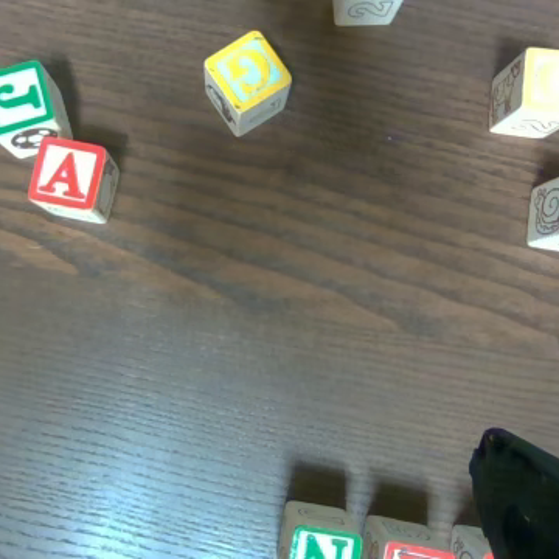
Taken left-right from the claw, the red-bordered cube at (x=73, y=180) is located 0.07 meters to the left.
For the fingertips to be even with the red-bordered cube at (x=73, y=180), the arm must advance 0.15 meters.
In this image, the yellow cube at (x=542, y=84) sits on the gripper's right.
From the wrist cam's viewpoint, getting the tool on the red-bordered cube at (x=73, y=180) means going up.
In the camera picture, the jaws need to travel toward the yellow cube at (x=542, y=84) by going up.
